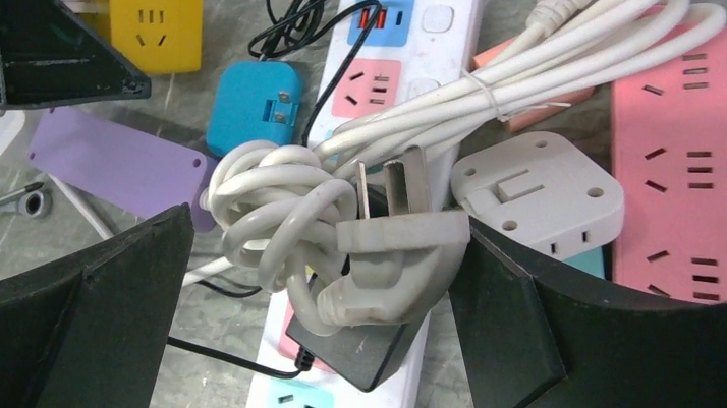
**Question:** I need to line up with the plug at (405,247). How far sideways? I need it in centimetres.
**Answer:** 2.4 cm to the right

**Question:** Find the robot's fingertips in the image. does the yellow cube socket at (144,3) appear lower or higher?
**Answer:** Higher

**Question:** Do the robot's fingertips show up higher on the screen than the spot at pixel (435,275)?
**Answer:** Yes

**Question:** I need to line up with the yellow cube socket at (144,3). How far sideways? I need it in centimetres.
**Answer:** 10.7 cm to the left

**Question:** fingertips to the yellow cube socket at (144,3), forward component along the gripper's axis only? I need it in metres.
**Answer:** Around 0.157 m

